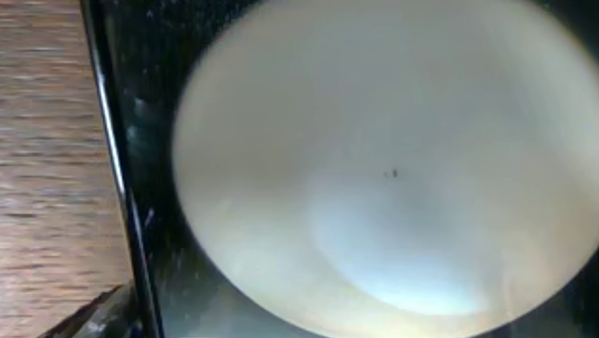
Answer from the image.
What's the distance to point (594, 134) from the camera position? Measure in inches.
2.7 in

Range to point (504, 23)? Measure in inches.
2.5 in

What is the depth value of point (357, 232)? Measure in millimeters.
79 mm

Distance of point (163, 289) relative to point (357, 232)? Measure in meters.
0.029 m

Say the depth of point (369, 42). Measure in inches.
2.6 in

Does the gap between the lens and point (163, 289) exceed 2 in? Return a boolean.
true

